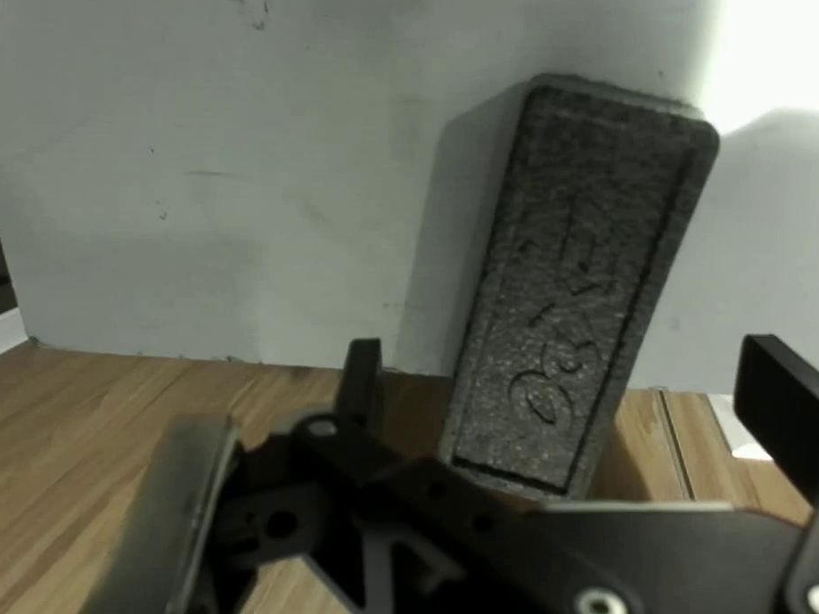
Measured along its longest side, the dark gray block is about 124 mm.
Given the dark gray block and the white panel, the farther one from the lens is the white panel.
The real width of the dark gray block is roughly 49 mm.
